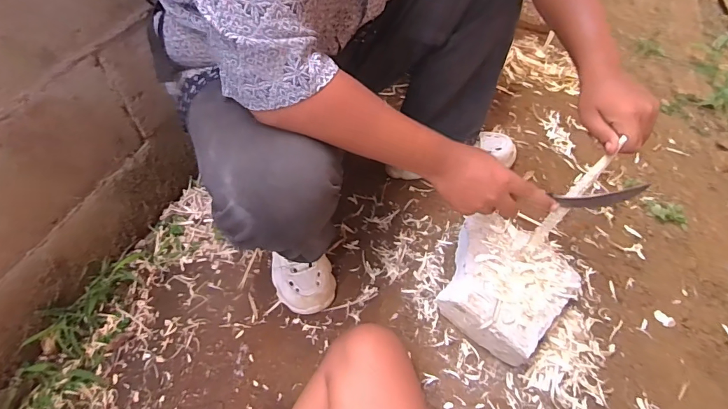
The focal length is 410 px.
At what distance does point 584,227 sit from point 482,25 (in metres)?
0.51

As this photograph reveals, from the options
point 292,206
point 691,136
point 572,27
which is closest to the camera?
point 292,206

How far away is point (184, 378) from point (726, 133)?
154.0cm

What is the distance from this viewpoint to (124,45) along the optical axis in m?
0.72

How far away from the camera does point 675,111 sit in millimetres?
1236

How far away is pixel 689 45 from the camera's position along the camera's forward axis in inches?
59.84

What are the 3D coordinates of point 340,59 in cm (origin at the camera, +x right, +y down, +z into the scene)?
(-3.7, -23.1, 65.4)

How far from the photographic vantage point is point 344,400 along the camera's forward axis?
536 mm

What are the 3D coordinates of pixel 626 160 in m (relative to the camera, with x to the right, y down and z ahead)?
(0.680, -0.114, 1.068)

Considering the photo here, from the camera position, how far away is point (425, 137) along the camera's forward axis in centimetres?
51.1

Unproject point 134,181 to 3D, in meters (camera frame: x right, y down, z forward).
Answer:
(-0.463, -0.047, 0.829)

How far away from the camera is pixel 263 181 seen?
0.43 metres

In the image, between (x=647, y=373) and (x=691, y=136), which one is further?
(x=691, y=136)

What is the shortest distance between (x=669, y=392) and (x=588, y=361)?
17.1 cm

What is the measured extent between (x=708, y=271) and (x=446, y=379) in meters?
0.69

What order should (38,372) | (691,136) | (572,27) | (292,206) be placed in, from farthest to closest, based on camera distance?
(691,136)
(38,372)
(572,27)
(292,206)

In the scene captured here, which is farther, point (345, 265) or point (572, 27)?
point (345, 265)

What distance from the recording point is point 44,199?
2.185ft

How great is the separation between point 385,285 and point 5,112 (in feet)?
2.10

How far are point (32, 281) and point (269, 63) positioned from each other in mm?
608

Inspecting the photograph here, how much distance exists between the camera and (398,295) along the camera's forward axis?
75.6 centimetres

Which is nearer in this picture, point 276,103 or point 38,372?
point 276,103

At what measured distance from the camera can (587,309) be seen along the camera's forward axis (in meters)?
0.75
